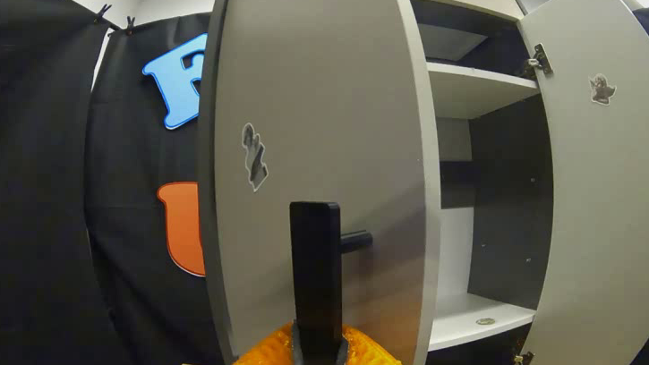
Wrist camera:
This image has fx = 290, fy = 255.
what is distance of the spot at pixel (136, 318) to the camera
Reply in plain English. The depth of the spot at pixel (136, 318) is 67.2 centimetres.
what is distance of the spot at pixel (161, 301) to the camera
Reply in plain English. The depth of the spot at pixel (161, 301) is 69.6 centimetres.
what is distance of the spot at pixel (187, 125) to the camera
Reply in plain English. The depth of the spot at pixel (187, 125) is 74.7 centimetres.
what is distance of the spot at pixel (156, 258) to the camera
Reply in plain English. The depth of the spot at pixel (156, 258) is 70.6 centimetres.
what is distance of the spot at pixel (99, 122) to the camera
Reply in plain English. The depth of the spot at pixel (99, 122) is 70.1 centimetres.
